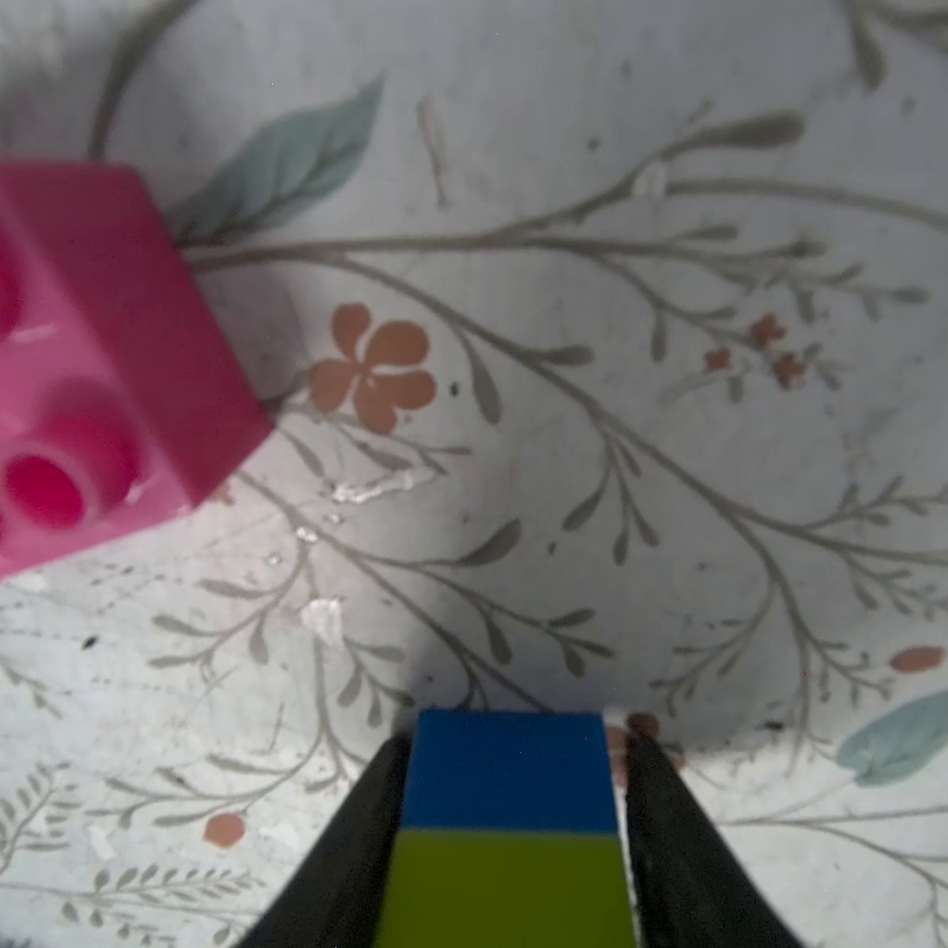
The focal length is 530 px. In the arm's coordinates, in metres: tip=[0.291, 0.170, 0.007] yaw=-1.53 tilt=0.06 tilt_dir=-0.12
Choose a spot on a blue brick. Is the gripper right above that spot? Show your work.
Blue brick: pixel (502, 772)
Where the gripper would land: (529, 761)
Error right in the image ≈ -0.005 m
Error up in the image ≈ 0.011 m (as if seen from straight overhead; perspective puts the point's pixel below the landing spot)
Image right, in the arm's axes = (cos(yaw), sin(yaw)) = (cos(-1.53), sin(-1.53)) = (0.041, -0.999)
Image up, in the arm's axes = (-sin(yaw), cos(yaw)) = (0.999, 0.041)
Move = error right × image right + error up × image up = -0.005 × (0.041, -0.999) + 0.011 × (0.999, 0.041) = (0.011, 0.005) m
Goal = tip + move = (0.291, 0.170) + (0.011, 0.005) = (0.302, 0.175) m
Length of the move = √(0.011² + 0.005²) = 0.012 m
Lined up (within 0.02 m)? 0.012 < 0.02, so yes
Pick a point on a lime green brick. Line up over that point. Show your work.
Lime green brick: pixel (481, 890)
Where the gripper would land: (529, 761)
Error right in the image ≈ -0.007 m
Error up in the image ≈ 0.009 m (as if seen from straight overhead; perspective puts the point's pixel below the landing spot)
Image right, in the arm's axes = (cos(yaw), sin(yaw)) = (cos(-1.53), sin(-1.53)) = (0.041, -0.999)
Image up, in the arm's axes = (-sin(yaw), cos(yaw)) = (0.999, 0.041)
Move = error right × image right + error up × image up = -0.007 × (0.041, -0.999) + 0.009 × (0.999, 0.041) = (0.009, 0.007) m
Goal = tip + move = (0.291, 0.170) + (0.009, 0.007) = (0.300, 0.177) m
Length of the move = √(0.009² + 0.007²) = 0.011 m
Already lined up (within 0.02 m)? 0.011 < 0.02, so yes
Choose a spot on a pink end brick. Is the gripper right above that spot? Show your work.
Pink end brick: pixel (23, 396)
Where the gripper would land: (529, 761)
Error right in the image ≈ -0.046 m
Error up in the image ≈ 0.070 m
Image right, in the arm's axes = (cos(yaw), sin(yaw)) = (cos(-1.53), sin(-1.53)) = (0.041, -0.999)
Image up, in the arm's axes = (-sin(yaw), cos(yaw)) = (0.999, 0.041)
Move = error right × image right + error up × image up = -0.046 × (0.041, -0.999) + 0.070 × (0.999, 0.041) = (0.068, 0.049) m
Goal = tip + move = (0.291, 0.170) + (0.068, 0.049) = (0.359, 0.219) m
Length of the move = √(0.068² + 0.049²) = 0.084 m
Lined up (within 0.02 m)? 0.084 ≥ 0.02, so no
